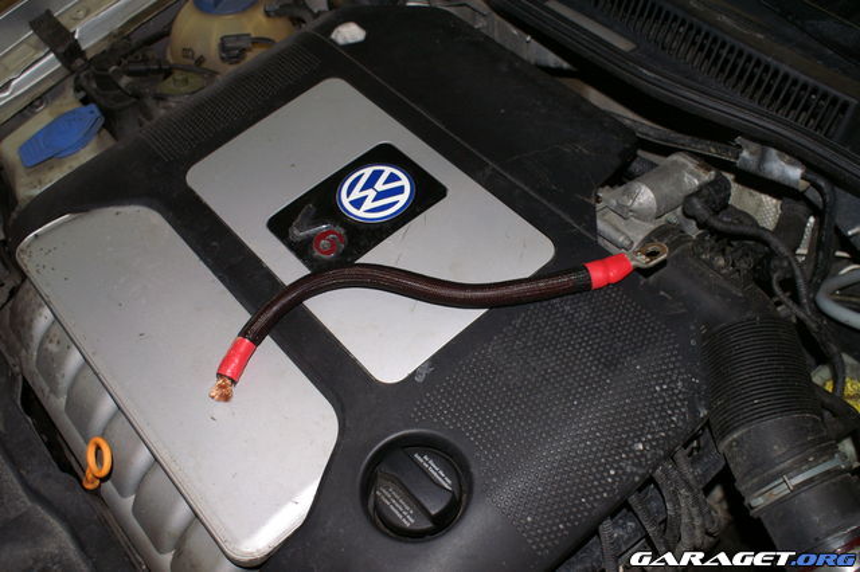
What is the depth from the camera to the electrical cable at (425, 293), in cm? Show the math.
Opposite edges: (214, 380), (667, 244)
Real size across the view ≈ 40.0 cm
Size in the image = sqrt((667 - 214)^2 + (380 - 244)^2) = 473 px
Focal length ≈ 860 px
Depth = focal length * real size / size in the image = 860 * 40.0 / 473 = 72.7 cm
